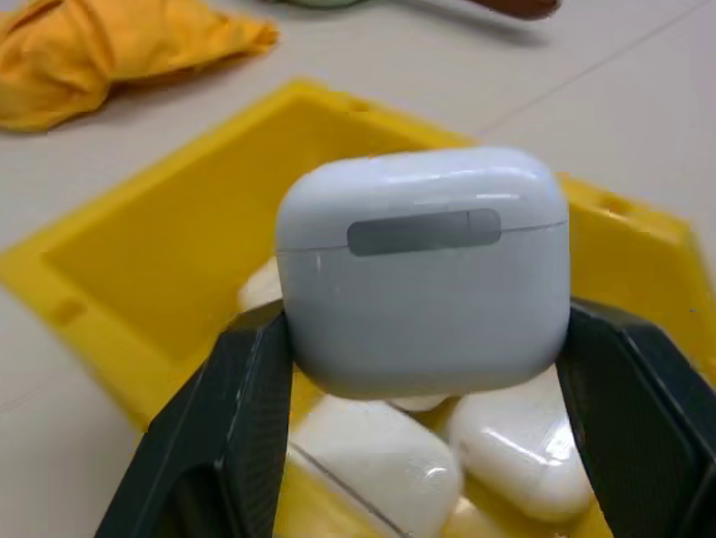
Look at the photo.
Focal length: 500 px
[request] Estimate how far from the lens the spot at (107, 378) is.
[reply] 11.8 cm
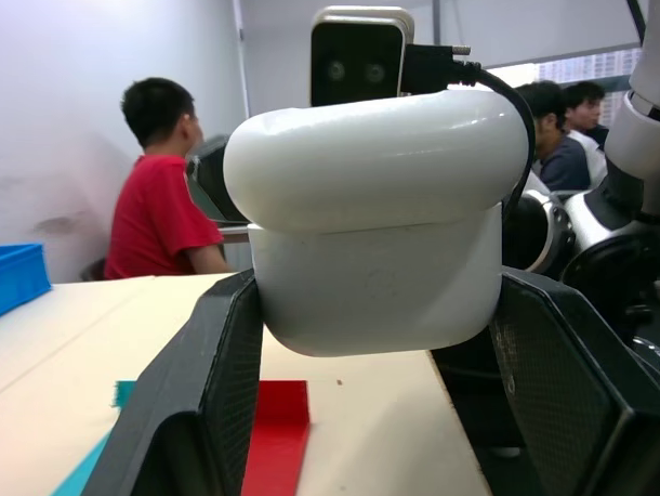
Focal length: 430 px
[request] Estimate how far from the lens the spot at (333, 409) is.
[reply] 32.6 cm
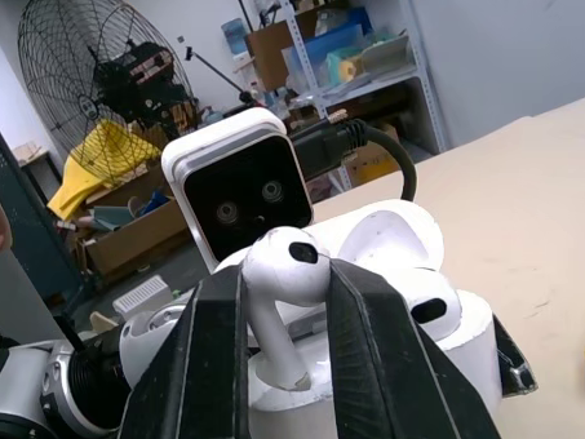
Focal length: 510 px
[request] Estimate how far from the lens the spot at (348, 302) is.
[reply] 8.1 cm
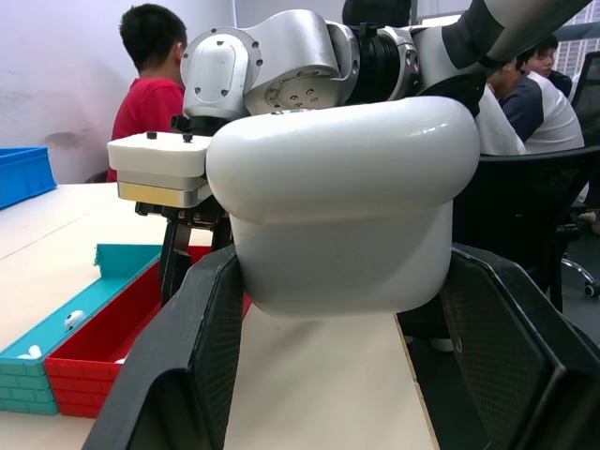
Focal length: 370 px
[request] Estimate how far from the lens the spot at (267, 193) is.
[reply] 7.2 cm
